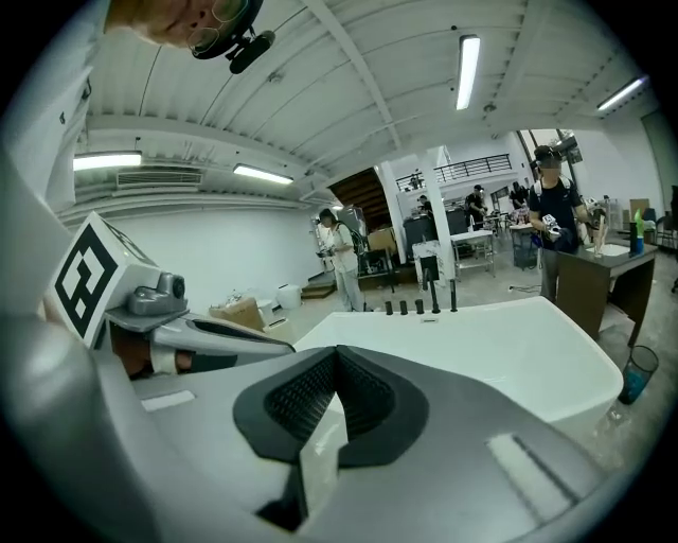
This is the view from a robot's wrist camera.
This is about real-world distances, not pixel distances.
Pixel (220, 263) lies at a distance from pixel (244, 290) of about 0.73 metres.
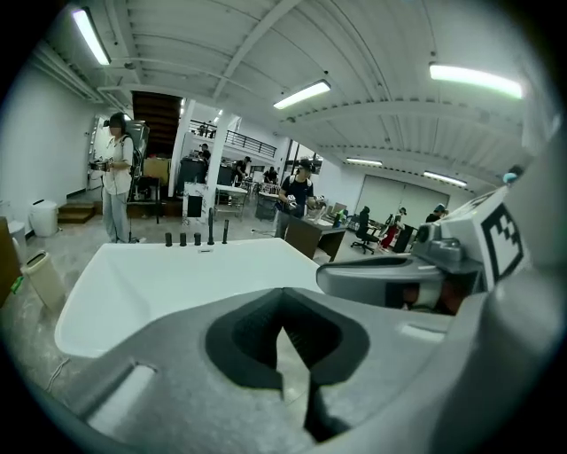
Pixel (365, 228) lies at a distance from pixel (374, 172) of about 3.16 metres.
